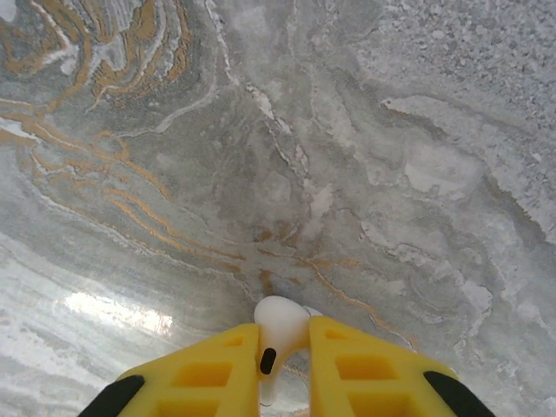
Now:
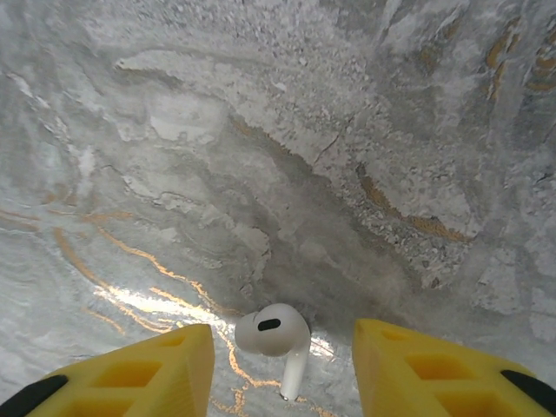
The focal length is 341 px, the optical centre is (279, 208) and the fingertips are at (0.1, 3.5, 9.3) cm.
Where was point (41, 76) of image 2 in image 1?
[289, 97]
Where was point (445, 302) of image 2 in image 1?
out of view
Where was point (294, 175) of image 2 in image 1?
[529, 240]
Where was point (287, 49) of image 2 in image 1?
[551, 124]
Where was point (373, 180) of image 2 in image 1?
out of view
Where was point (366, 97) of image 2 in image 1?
out of view
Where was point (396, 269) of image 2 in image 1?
out of view
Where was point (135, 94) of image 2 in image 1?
[396, 137]
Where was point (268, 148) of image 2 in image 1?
[512, 212]
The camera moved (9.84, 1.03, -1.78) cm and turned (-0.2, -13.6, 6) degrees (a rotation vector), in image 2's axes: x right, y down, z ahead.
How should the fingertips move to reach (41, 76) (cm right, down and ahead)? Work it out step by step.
Same point in image 1: (289, 97)
Lens distortion: small
Without the rotation = (289, 97) rotated by (0.2, 13.6, -6) degrees = (360, 87)
Disparity in x = 360 − 41 = 319 px
Pixels from centre = 360 − 279 = 81 px
Depth = (focal length × move right − pixels from centre × move ahead) ÷ disparity = (341 × 9.84 − 81 × (-1.78)) ÷ 319 = (3355.44 − (-144.18)) ÷ 319 = 3499.62 ÷ 319 = 11.0 cm
Right of the camera = (x − centre x) × depth ÷ focal length = (41 − 279) × 11.0 ÷ 341 = -7.7 cm
Down from the camera = (y − centre y) × depth ÷ focal length = (76 − 208) × 11.0 ÷ 341 = -4.3 cm
Offset = (right, down, depth) − fingertips = (-7.7, -4.3, 11.0) − (0.1, 3.5, 9.3) = (-7.8, -7.8, 1.7) cm
Is that point where the fingertips would close? no
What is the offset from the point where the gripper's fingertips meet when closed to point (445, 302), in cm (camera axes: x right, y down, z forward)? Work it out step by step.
Same point in image 1: out of view, so can't triangulate
Estimated depth ≈ 10.3 cm
Right of the camera = (x − centre x) × depth ÷ focal length = (445 − 279) × 10.3 ÷ 341 = 5.0 cm
Down from the camera = (y − centre y) × depth ÷ focal length = (302 − 208) × 10.3 ÷ 341 = 2.8 cm
Offset = (right, down, depth) − fingertips = (5.0, 2.8, 10.3) − (0.1, 3.5, 9.3) = (4.9, -0.7, 1.0) cm
Is that point where the fingertips would close? maybe
